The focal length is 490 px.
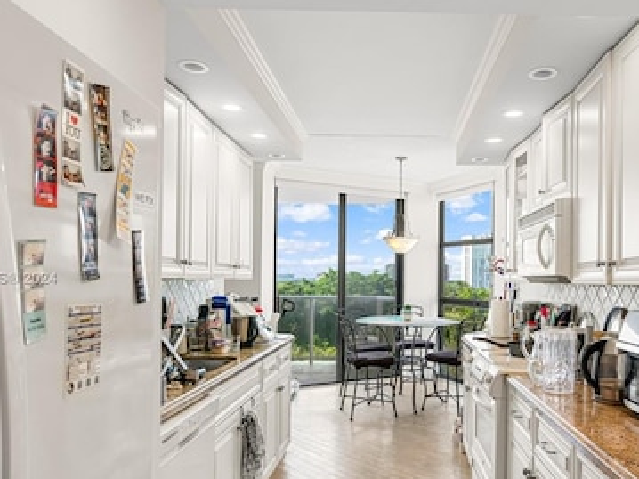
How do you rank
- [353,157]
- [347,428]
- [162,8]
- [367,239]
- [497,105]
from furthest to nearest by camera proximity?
[367,239], [353,157], [347,428], [497,105], [162,8]

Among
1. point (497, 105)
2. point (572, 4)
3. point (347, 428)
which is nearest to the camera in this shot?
point (572, 4)

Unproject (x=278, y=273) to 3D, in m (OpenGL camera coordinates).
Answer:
(-0.44, -0.43, -6.01)

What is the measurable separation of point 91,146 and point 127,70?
755mm

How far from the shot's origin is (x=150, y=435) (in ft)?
4.45

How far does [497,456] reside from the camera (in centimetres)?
220

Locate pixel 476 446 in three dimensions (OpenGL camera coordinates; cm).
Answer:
(97, -127, -278)

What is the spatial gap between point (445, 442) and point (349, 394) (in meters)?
1.86

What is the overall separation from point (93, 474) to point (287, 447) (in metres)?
3.03

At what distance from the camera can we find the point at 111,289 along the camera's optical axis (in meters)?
1.17

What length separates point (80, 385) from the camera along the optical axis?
102 cm

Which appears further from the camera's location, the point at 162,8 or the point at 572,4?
the point at 162,8

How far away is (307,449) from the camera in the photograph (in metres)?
3.95

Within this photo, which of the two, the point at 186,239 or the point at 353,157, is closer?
the point at 186,239

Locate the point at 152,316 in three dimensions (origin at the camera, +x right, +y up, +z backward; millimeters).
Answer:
(-467, -228, -1494)

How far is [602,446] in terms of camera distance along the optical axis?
1212 mm

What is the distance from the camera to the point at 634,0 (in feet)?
5.02

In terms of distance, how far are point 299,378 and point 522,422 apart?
14.4ft

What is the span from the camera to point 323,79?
11.1ft

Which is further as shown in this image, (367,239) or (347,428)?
(367,239)

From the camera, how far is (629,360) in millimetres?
1541

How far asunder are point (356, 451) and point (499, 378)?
2004mm

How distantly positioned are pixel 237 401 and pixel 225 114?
69.4 inches
